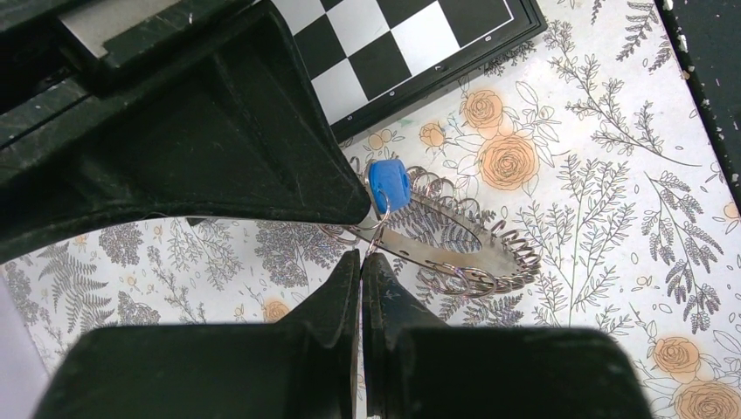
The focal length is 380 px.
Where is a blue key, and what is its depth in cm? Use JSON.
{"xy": [390, 181], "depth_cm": 15.9}
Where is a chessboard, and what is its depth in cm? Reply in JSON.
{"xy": [387, 48], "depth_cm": 25.8}
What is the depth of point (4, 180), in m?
0.07
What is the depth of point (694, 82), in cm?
22.8
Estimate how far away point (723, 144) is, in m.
0.23
